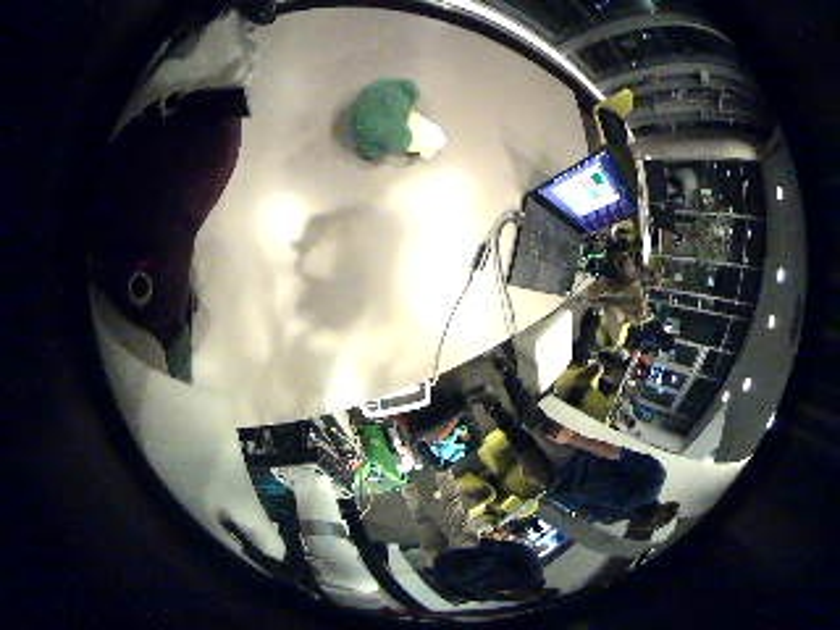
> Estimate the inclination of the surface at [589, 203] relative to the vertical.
22°
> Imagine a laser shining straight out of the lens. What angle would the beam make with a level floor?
61°
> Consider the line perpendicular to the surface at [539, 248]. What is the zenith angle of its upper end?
1°
